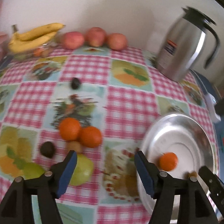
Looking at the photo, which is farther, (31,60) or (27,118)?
(31,60)

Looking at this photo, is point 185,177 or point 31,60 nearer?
point 185,177

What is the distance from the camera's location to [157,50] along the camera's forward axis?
1.301ft

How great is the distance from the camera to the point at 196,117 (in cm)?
26.4

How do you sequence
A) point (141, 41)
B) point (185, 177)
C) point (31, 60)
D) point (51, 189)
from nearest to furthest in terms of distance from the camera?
point (51, 189), point (185, 177), point (31, 60), point (141, 41)

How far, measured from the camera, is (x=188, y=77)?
0.371 metres

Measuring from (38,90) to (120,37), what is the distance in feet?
0.991

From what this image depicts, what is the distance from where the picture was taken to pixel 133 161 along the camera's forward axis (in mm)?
181

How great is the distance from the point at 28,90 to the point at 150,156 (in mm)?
319

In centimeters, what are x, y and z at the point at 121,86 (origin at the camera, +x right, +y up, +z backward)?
(2.3, 6.3, -26.1)

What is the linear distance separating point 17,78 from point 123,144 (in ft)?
1.149

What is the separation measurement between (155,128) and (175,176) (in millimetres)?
119

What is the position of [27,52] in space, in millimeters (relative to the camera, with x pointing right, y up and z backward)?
(-283, 216, -252)

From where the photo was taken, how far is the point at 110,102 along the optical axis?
9.21 inches

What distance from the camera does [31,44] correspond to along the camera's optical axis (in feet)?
0.772

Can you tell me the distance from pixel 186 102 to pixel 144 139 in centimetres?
22.3

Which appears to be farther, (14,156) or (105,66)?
(105,66)

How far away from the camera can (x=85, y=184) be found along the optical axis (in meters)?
0.147

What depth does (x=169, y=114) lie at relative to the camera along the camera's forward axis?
204 millimetres

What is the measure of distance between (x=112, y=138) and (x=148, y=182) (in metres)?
0.131

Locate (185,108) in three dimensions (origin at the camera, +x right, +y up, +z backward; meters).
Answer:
(0.213, 0.015, -0.269)

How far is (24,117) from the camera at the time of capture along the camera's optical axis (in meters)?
0.184

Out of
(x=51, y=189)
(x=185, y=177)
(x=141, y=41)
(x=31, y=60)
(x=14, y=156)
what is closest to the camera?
(x=51, y=189)
